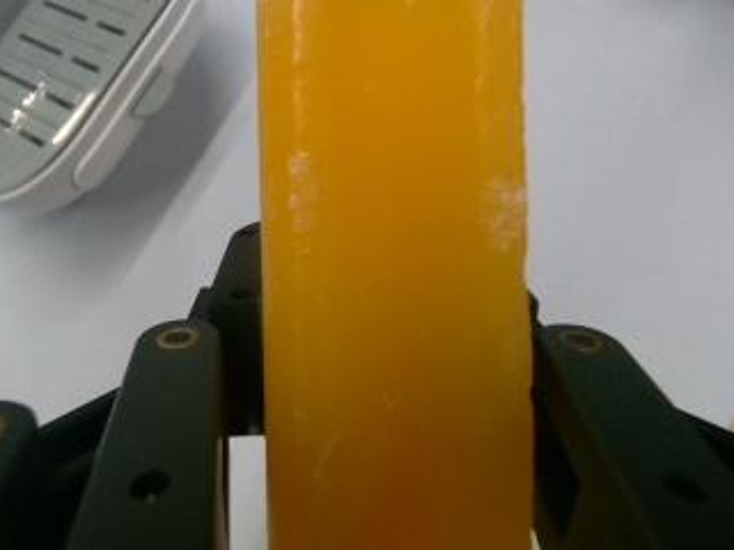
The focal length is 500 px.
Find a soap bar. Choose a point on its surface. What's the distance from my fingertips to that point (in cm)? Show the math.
Where the fingertips would meet: pixel (341, 253), depth ≈ 10.8 cm
Soap bar: pixel (395, 207), depth ≈ 6.9 cm
Ahead = object depth − fingertip depth = 6.9 − 10.8 = -3.9 cm
Right of the fingertips ≈ 0.6 cm
Down from the fingertips ≈ -0.5 cm
Total distance = √(ahead² + right² + down²) = √((-3.9)² + 0.6² + (-0.5)²) = 4.0 cm
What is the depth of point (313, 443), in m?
0.07
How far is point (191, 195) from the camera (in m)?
0.21
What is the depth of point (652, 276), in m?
0.21
